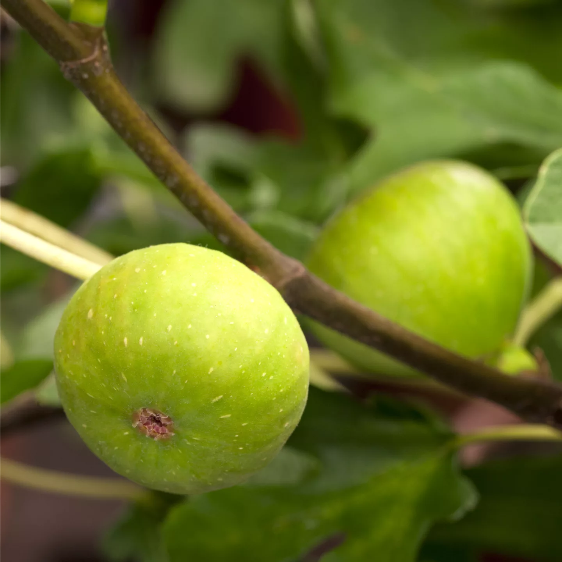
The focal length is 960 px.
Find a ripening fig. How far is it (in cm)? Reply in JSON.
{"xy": [180, 367], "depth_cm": 16.5}
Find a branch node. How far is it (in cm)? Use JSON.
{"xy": [88, 61], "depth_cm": 18.3}
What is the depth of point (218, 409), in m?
0.168
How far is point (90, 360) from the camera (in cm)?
16.9
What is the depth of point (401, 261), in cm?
22.6
